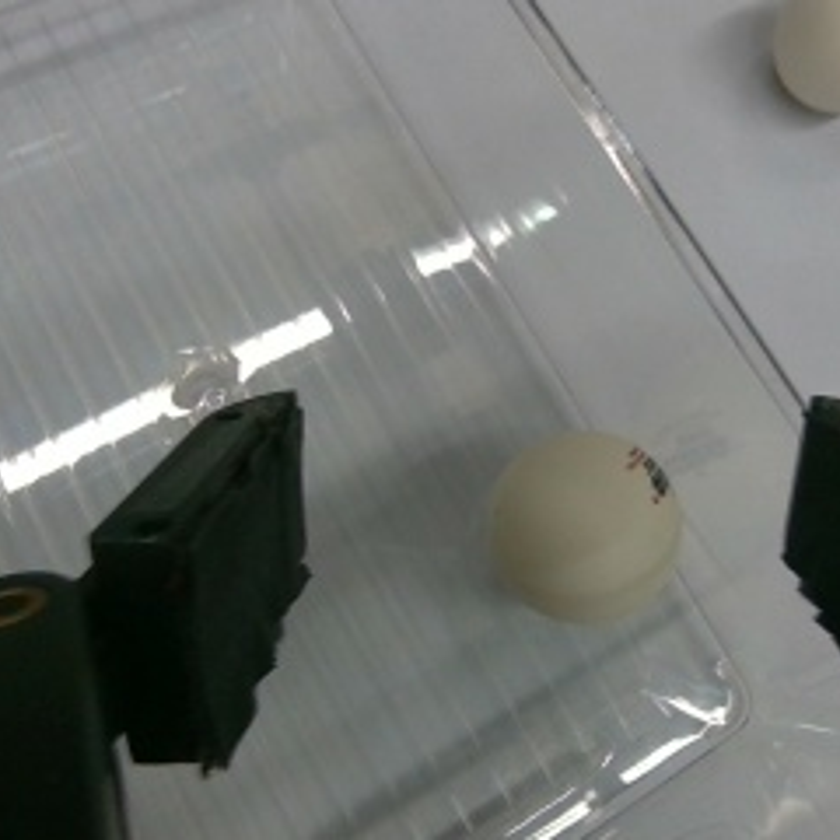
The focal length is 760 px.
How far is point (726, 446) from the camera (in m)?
0.192
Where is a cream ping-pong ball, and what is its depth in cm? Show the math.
Location: (596, 554)
Opposite edges: (586, 432), (586, 621)
Span in the image = 621 - 432 = 189 px
Real span ≈ 3.9 cm
Distance = focal length · real span / span in the image = 760 · 3.9 / 189 = 15.7 cm
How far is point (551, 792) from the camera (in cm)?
16.9
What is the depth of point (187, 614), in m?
0.070
